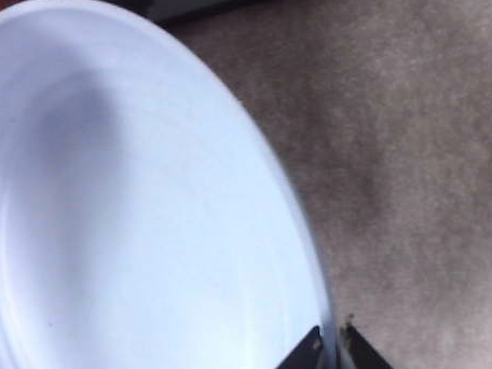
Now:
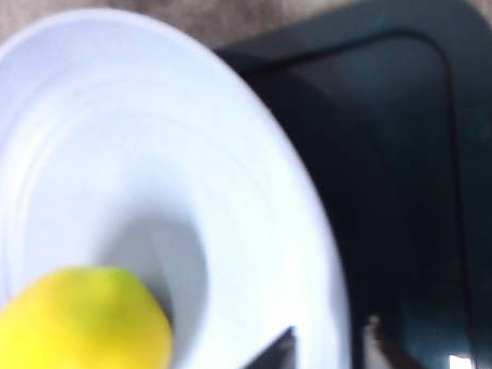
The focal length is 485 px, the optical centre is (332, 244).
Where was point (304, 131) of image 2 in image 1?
out of view
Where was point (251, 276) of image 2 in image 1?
out of view
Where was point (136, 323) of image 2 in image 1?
out of view
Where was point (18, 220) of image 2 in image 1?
out of view
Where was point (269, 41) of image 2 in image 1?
out of view
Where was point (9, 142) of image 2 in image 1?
out of view
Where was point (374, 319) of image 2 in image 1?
on the gripper
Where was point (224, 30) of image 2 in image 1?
out of view
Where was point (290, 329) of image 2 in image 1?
on the gripper
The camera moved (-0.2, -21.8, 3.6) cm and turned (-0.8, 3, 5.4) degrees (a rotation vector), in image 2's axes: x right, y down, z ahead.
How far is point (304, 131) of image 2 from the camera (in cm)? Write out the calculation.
In image 1: out of view, so can't triangulate
Depth ≈ 14.9 cm
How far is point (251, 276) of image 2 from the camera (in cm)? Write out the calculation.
In image 1: out of view, so can't triangulate
Depth ≈ 15.9 cm
